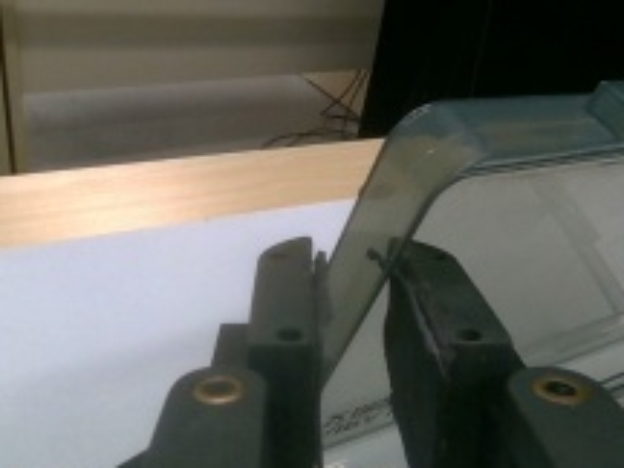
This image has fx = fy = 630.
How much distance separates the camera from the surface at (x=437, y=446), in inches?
3.0 in.
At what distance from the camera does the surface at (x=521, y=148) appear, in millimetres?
88 mm.
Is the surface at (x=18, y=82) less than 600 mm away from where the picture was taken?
No.
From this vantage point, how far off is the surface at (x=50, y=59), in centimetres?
135.0 cm.
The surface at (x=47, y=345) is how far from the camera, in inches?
9.8 in.
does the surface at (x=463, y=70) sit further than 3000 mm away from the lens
No.
